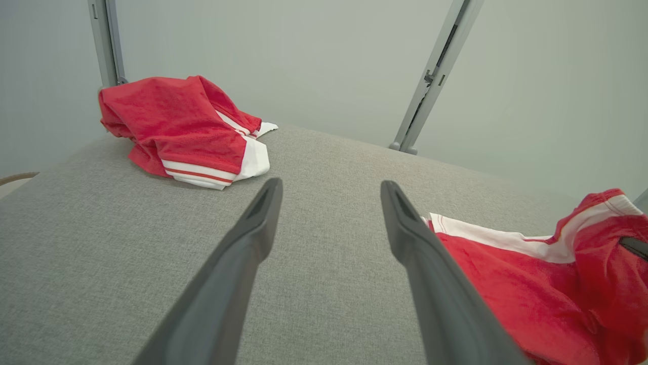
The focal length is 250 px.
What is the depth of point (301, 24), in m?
0.72
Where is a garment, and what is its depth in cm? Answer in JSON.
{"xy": [192, 133], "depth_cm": 28.0}
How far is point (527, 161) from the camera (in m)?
0.91
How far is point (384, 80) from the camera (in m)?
0.80
